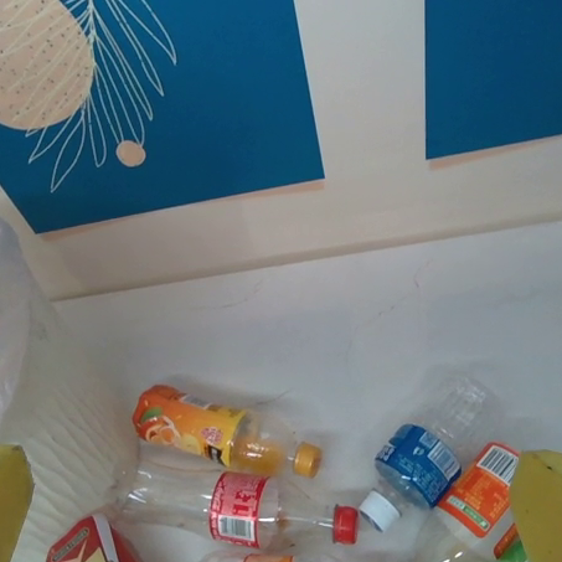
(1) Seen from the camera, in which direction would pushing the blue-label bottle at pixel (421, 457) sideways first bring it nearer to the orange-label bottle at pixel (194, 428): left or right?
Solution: left
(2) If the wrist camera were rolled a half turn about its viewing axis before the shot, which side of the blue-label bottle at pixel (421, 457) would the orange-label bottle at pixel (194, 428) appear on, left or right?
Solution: right
